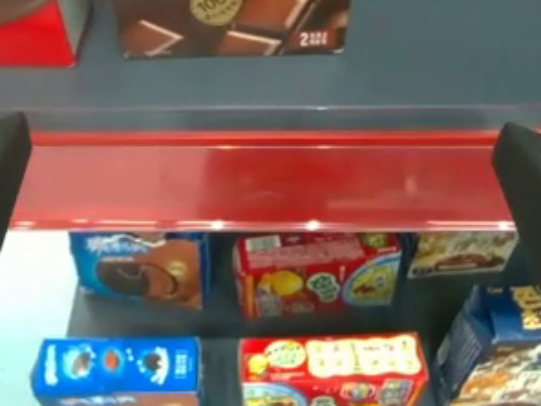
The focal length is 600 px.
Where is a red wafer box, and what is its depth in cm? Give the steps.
Pixel: (329, 377)
Edge pixels: (242, 380), (426, 374)
Size in the image = √((426 - 242)² + (380 - 374)²) = 184 px
Physical size ≈ 13.8 cm
Distance = focal length × physical size / size in the image = 600 × 13.8 / 184 = 45.0 cm
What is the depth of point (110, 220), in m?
0.220
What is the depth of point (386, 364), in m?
0.451
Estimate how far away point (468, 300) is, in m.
0.425
